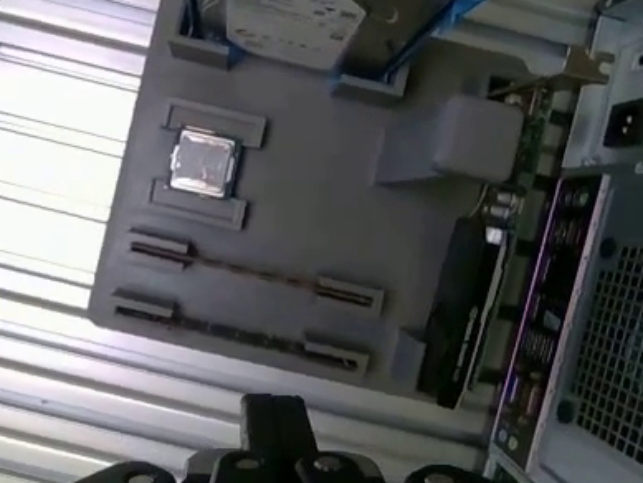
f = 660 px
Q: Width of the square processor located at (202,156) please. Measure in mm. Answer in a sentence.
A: The real-world width of the square processor located at (202,156) is close to 36 mm.
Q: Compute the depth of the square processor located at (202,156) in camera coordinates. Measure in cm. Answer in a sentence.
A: Seen from the camera, the square processor located at (202,156) lies at a depth of 36.1 cm.
